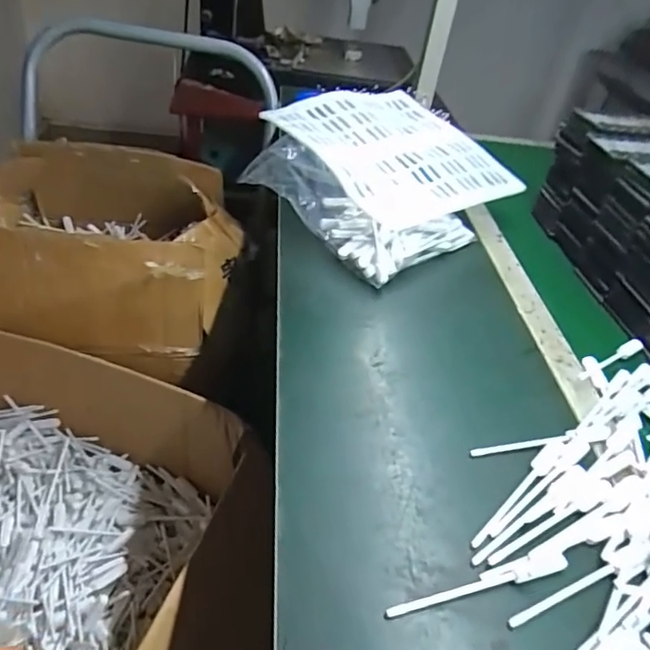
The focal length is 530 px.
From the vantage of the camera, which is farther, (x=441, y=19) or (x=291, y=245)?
(x=441, y=19)

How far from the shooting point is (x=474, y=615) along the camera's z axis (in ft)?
1.235

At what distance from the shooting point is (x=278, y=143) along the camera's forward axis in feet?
2.586

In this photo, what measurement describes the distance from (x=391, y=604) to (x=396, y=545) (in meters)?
0.044

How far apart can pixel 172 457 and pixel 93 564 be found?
16.8 centimetres

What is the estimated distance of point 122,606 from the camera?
680 millimetres

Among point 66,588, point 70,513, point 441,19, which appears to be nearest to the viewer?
point 66,588

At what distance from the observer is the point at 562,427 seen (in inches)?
20.10

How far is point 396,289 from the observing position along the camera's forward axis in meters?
0.654

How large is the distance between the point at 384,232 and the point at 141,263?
331 millimetres

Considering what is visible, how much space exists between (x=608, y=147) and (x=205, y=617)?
2.340 ft

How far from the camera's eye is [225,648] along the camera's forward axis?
46.8 cm

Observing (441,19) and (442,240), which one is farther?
(441,19)

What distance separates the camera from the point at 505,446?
48.9 cm

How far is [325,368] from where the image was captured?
0.548 metres

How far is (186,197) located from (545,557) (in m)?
0.848

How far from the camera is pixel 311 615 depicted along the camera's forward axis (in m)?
0.371

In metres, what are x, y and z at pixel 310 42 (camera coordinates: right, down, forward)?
(-0.036, -0.712, 1.347)

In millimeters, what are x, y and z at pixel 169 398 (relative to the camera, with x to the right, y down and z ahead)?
(-210, 99, 724)

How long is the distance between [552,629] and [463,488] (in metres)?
0.116

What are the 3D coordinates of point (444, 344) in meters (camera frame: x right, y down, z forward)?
(0.131, 0.022, 0.586)

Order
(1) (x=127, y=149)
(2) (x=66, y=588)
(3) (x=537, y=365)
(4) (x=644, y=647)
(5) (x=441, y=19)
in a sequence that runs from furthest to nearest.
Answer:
1. (5) (x=441, y=19)
2. (1) (x=127, y=149)
3. (2) (x=66, y=588)
4. (3) (x=537, y=365)
5. (4) (x=644, y=647)

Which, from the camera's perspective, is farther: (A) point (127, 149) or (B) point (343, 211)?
(A) point (127, 149)
